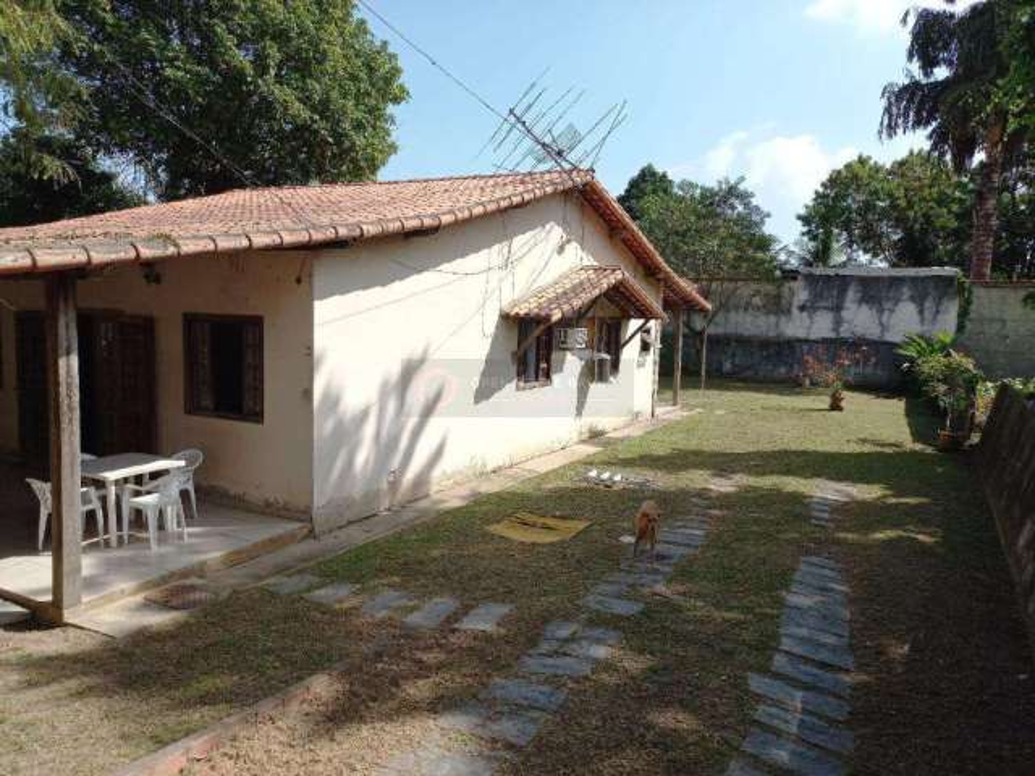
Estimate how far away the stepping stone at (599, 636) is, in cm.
535.5
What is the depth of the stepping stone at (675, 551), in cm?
741.0
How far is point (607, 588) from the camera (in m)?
6.293
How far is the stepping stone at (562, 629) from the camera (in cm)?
545.3
